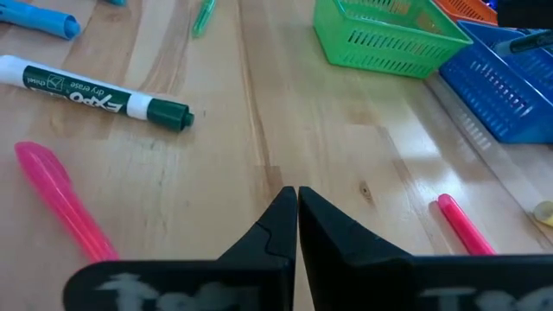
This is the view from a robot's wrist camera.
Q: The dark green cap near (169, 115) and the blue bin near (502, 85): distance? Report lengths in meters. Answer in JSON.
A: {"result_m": 0.309}
